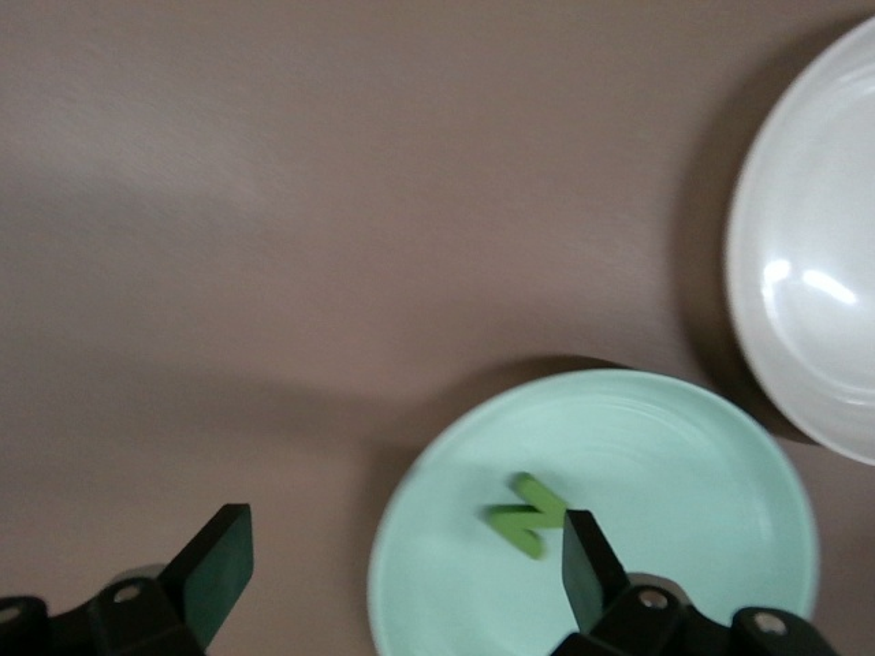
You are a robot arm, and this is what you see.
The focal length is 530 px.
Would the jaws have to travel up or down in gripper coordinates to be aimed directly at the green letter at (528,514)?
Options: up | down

down

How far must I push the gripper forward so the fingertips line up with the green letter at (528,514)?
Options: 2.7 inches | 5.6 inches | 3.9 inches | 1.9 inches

2.7 inches

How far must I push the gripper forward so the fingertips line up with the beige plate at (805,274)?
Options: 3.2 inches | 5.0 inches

3.2 inches

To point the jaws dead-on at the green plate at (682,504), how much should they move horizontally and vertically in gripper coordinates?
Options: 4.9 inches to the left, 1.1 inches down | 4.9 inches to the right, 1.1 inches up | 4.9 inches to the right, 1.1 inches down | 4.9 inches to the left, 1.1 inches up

4.9 inches to the right, 1.1 inches down

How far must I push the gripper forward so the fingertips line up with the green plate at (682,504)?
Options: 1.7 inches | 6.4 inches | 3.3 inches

3.3 inches

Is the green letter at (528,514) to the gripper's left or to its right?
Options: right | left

right

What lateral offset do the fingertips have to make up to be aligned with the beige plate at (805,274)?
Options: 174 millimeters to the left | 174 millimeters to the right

174 millimeters to the right

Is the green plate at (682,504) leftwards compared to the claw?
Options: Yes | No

No

